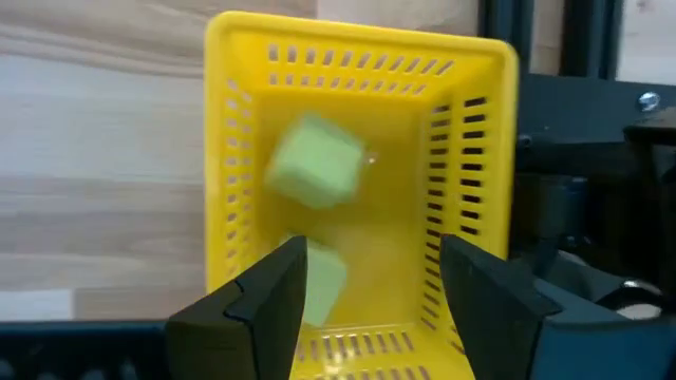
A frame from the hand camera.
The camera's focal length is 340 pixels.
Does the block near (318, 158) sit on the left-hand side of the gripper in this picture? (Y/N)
Y

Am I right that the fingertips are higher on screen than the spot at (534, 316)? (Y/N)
Y

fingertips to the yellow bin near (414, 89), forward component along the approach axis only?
about 3.1 in

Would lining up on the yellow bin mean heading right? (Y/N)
Y

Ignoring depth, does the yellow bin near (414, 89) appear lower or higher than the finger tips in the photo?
higher

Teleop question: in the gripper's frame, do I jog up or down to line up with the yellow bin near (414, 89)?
up

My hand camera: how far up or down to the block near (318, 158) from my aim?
up 0.7 in

